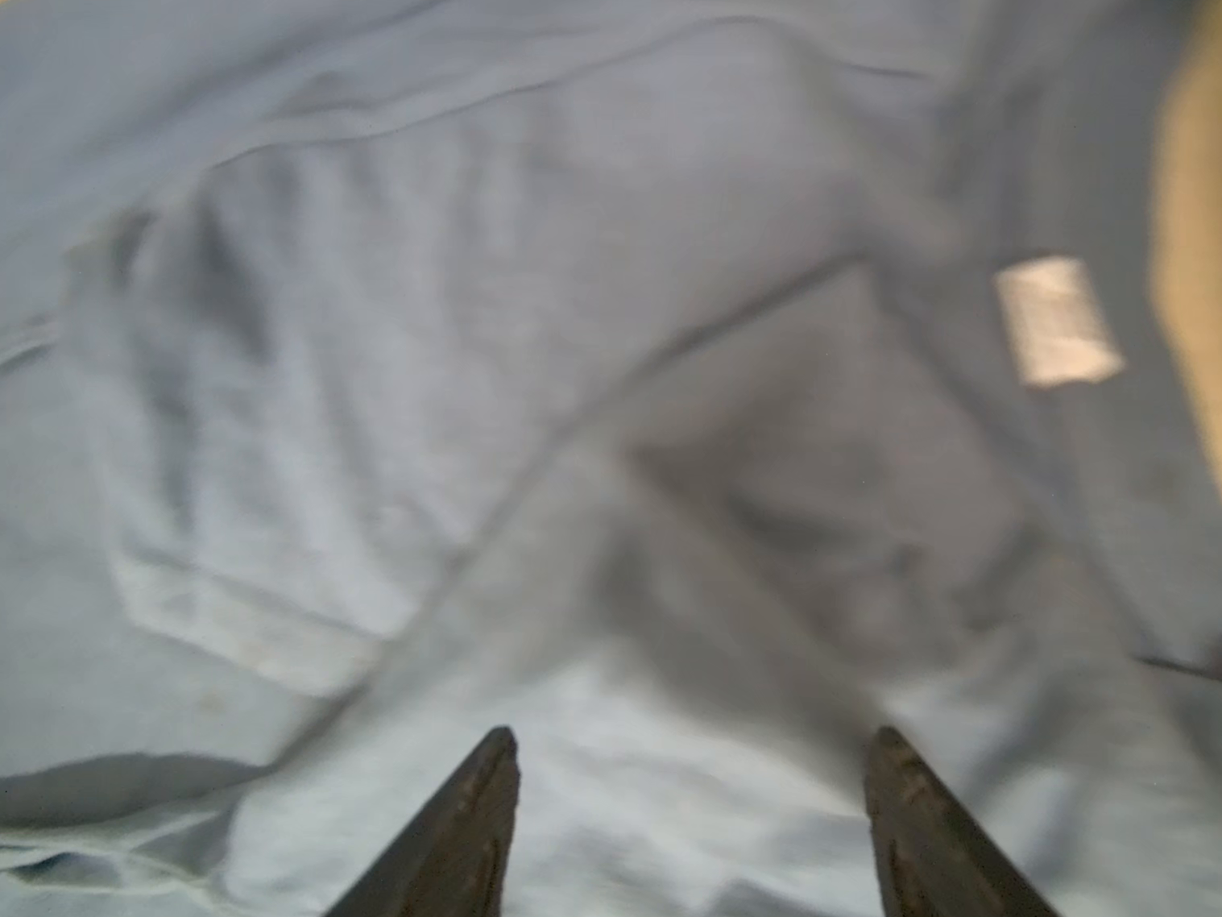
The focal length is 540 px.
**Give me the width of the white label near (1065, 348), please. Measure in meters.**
Approximately 0.021 m.

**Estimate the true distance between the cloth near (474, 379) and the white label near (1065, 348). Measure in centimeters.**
approx 15.2 cm

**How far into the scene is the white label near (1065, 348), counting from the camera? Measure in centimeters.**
13.3 cm or so.

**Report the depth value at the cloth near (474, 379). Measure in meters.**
The depth is 0.147 m.

